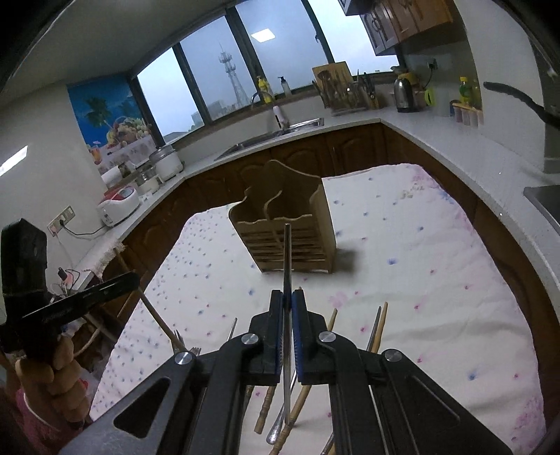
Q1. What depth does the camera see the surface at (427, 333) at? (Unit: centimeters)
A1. 21.0 cm

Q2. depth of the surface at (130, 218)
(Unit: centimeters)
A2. 114.7 cm

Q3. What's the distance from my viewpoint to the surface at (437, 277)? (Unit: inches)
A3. 10.3 in

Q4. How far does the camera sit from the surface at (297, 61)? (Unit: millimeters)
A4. 1395 mm

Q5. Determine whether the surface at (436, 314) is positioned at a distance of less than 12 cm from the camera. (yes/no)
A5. No

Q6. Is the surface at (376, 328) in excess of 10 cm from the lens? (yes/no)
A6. Yes

